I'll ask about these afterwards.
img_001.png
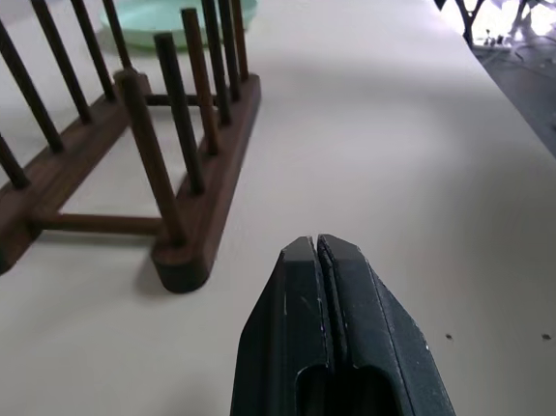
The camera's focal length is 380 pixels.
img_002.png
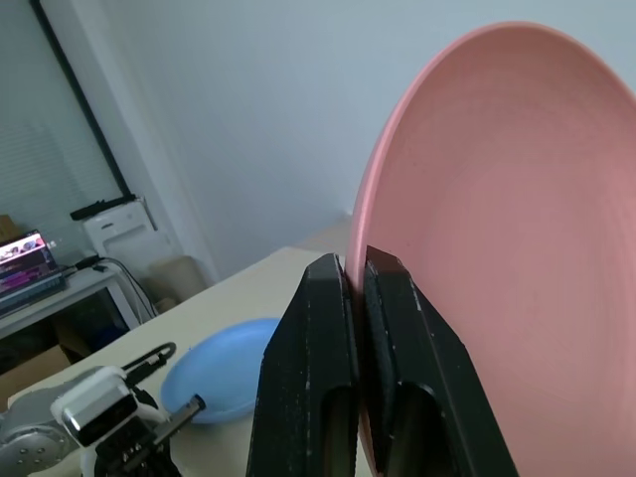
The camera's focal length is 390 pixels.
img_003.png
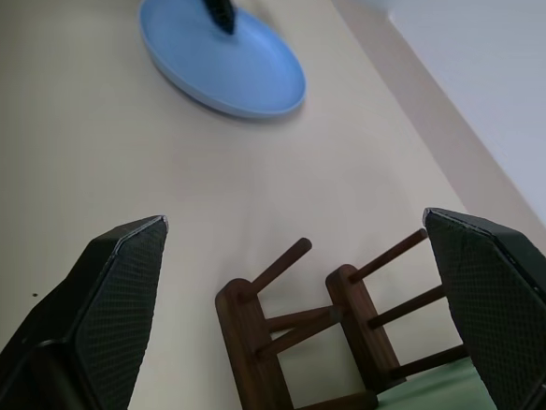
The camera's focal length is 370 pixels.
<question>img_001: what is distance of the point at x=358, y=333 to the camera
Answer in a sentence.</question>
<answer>The range from the camera to the point at x=358, y=333 is 6.3 centimetres.</answer>
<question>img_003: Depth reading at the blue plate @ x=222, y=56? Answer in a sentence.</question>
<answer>In camera coordinates, the blue plate @ x=222, y=56 has a depth of 40.1 centimetres.</answer>
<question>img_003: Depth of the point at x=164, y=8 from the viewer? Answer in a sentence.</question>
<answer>Along the camera's viewing axis, the point at x=164, y=8 is 37.8 centimetres out.</answer>
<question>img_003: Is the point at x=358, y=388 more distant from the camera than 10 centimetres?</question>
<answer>yes</answer>
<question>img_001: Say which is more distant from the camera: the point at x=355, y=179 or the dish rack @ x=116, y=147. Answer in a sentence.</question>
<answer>Between the point at x=355, y=179 and the dish rack @ x=116, y=147, the one lying at greater depth is the dish rack @ x=116, y=147.</answer>
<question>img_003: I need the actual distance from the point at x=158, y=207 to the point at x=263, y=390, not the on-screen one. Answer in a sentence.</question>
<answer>The 3D distance between the point at x=158, y=207 and the point at x=263, y=390 comes to 14.4 centimetres.</answer>
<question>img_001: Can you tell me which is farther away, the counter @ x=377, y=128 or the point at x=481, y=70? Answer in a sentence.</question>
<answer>From the camera's viewpoint, the farther of the counter @ x=377, y=128 and the point at x=481, y=70 is the point at x=481, y=70.</answer>
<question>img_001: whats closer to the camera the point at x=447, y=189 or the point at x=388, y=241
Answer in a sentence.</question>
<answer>Looking at the point at x=447, y=189 and the point at x=388, y=241, what sits nearer the lens is the point at x=388, y=241.</answer>
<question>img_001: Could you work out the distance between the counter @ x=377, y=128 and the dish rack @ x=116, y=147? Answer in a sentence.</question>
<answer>The real-world distance between the counter @ x=377, y=128 and the dish rack @ x=116, y=147 is approximately 19.2 centimetres.</answer>
